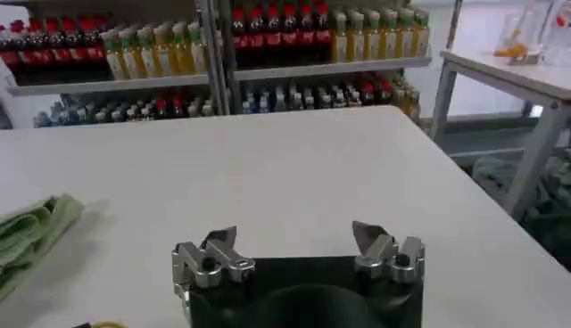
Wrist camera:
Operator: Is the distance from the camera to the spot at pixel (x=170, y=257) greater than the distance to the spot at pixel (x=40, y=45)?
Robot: No.
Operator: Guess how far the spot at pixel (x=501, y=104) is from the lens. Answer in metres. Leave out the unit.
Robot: 2.20
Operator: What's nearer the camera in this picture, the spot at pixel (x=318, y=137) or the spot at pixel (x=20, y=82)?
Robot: spot at pixel (x=318, y=137)
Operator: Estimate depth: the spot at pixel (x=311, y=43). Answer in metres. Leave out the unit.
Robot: 1.29
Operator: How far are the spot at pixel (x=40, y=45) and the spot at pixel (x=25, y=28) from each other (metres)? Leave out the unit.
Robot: 0.11
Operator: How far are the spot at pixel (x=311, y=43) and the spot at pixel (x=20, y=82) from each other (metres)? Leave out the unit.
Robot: 1.29
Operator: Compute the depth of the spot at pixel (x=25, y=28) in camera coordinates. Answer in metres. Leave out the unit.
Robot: 1.24
